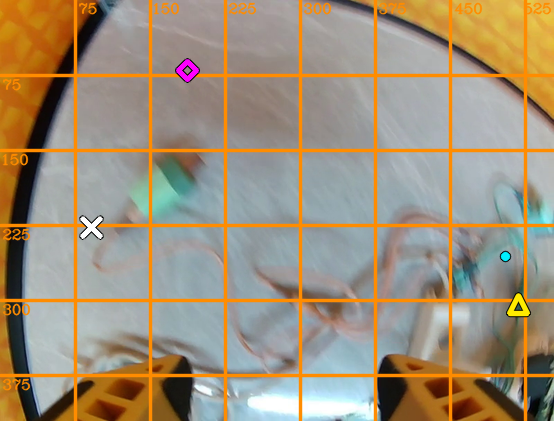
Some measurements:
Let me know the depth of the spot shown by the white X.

around 23.2 cm

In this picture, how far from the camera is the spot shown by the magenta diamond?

around 24.7 cm

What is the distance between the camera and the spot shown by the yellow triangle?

around 26.7 cm

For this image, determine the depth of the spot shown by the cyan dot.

around 26.8 cm

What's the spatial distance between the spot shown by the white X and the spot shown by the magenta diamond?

around 17.7 cm

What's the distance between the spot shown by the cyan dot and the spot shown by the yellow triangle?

around 8.0 cm

